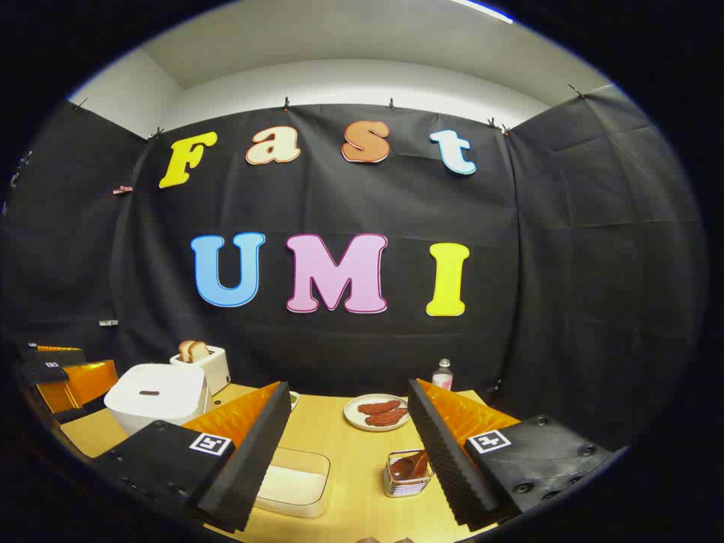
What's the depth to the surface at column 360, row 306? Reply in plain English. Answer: Maybe 33.0 inches.
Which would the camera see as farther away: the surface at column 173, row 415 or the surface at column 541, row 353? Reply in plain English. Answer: The surface at column 541, row 353, by depth.
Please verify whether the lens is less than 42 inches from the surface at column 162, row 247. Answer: yes
